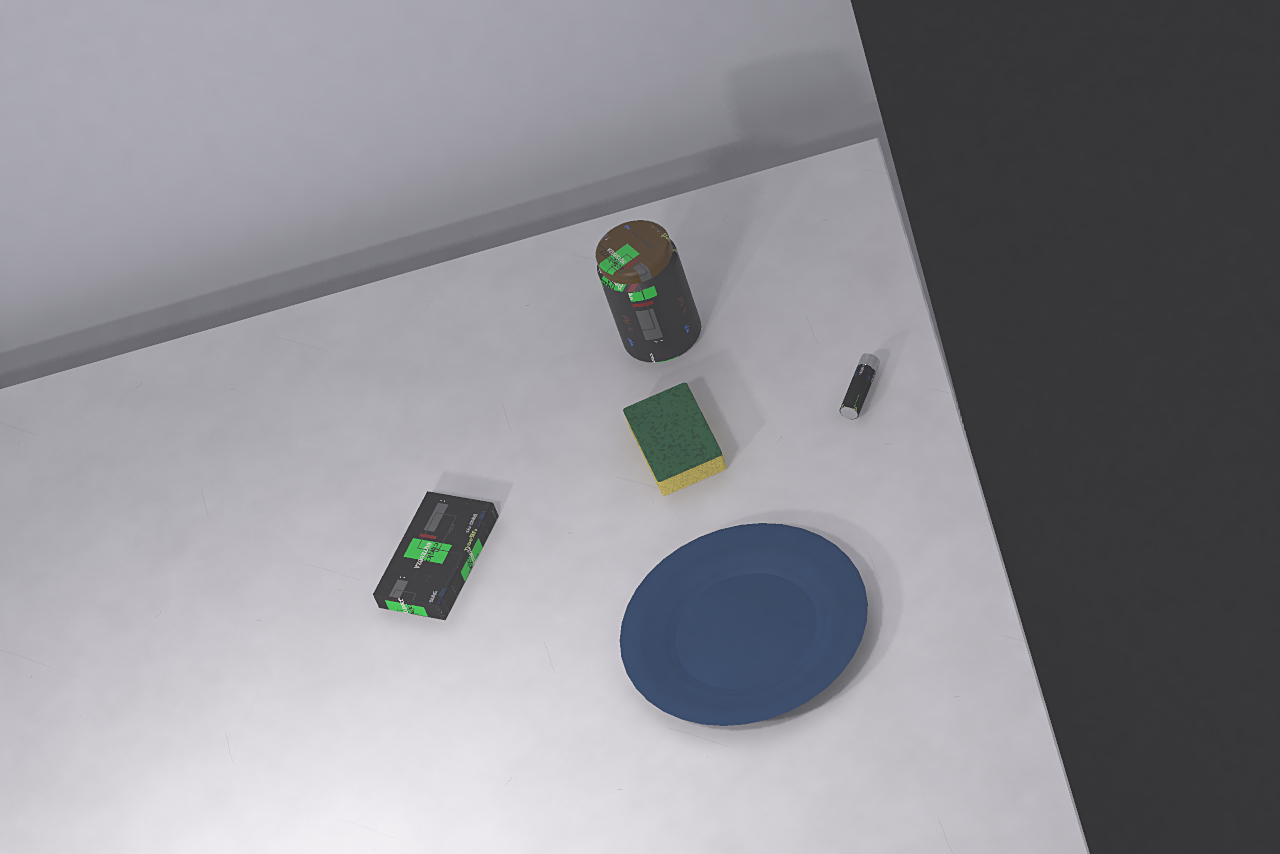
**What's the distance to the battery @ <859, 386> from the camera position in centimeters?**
approximately 338 centimeters

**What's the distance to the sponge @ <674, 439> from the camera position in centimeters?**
approximately 338 centimeters

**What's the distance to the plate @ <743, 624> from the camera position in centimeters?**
approximately 325 centimeters

